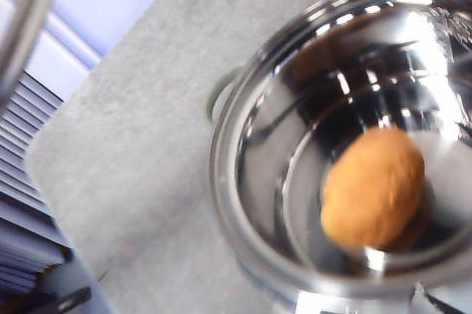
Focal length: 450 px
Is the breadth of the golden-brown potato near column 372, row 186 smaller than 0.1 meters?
yes

